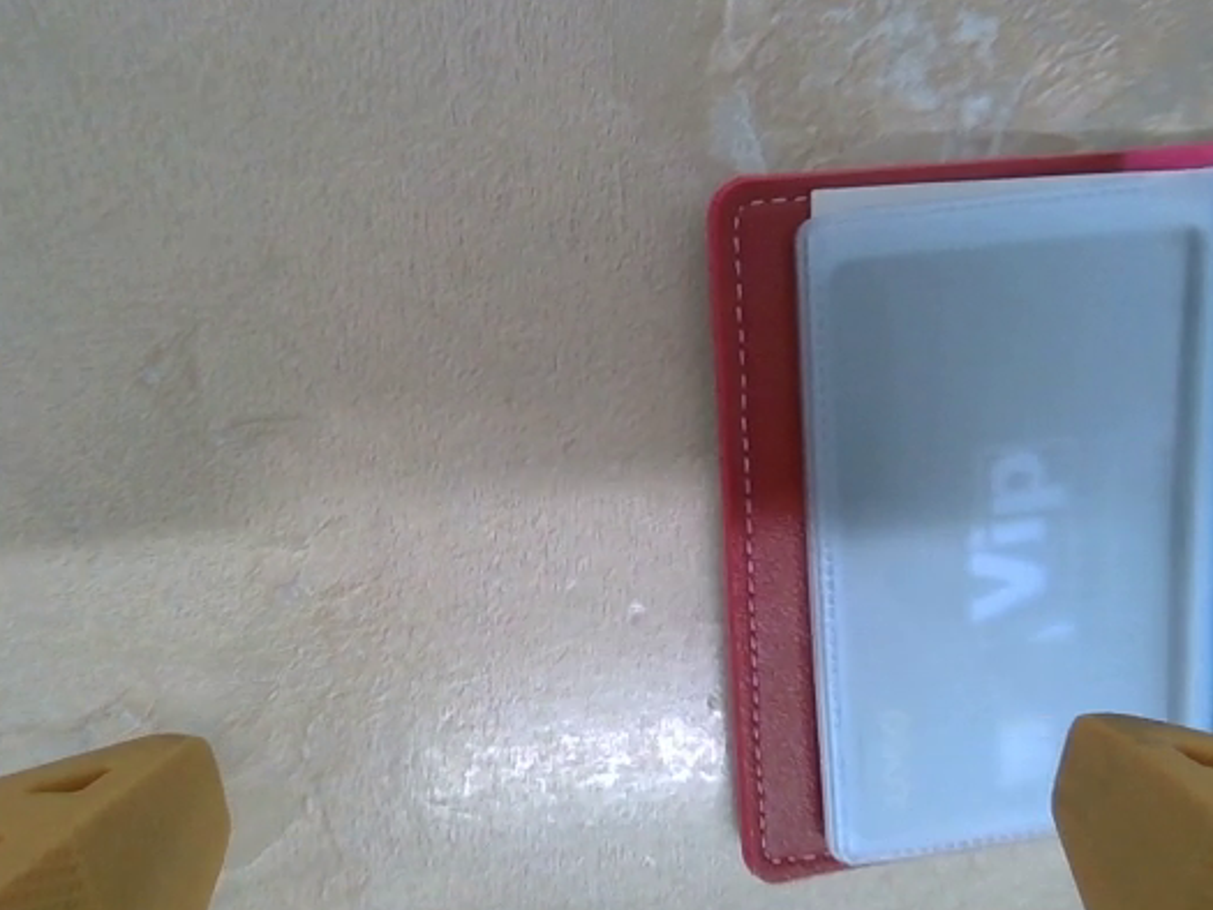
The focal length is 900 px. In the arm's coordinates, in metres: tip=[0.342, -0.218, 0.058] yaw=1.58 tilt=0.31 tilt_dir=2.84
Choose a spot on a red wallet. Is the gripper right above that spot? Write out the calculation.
Red wallet: pixel (756, 215)
Going straight down, the gripper lands at: (602, 621)
Offset right in the picture ≈ 0.021 m
Offset up in the picture ≈ 0.059 m
Picture right, in the arm's axes = (cos(yaw), sin(yaw)) = (cos(1.58), sin(1.58)) = (-0.009, 1.000)
Picture up, in the arm's axes = (-sin(yaw), cos(yaw)) = (-1.000, -0.009)
Move = offset right * picture right + offset up * picture up = 0.021 * (-0.009, 1.000) + 0.059 * (-1.000, -0.009) = (-0.059, 0.020) m
Goal = tip + move = (0.342, -0.218) + (-0.059, 0.020) = (0.283, -0.198) m
Length of the move = sqrt((-0.059)^2 + 0.020^2) = 0.062 m
Lined up (within 0.02 m)? 0.062 >= 0.02, so no
